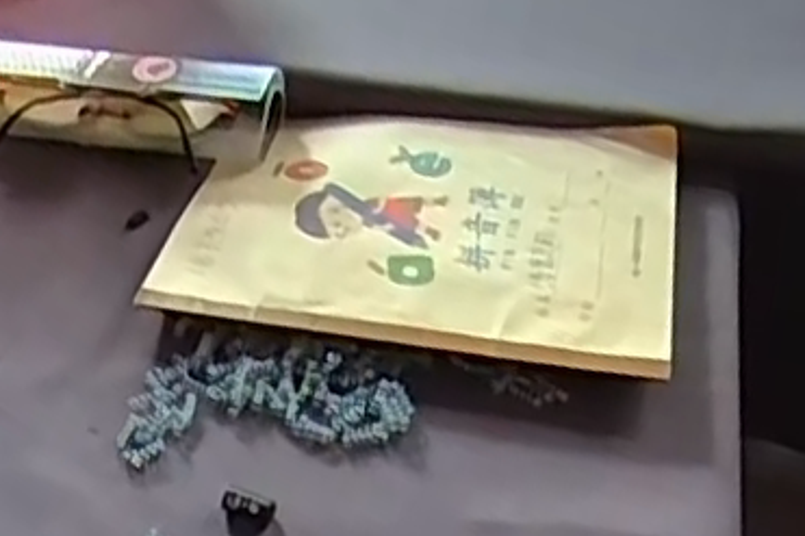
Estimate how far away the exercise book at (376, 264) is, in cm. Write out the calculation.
Endpoints: (152, 261), (675, 284)
Real size ≈ 22.2 cm
Apparent size = √((675 − 152)² + (284 − 261)²) = 524 px
Focal length ≈ 1230 px
Depth = focal length × real size / apparent size = 1230 × 22.2 / 524 = 52.1 cm
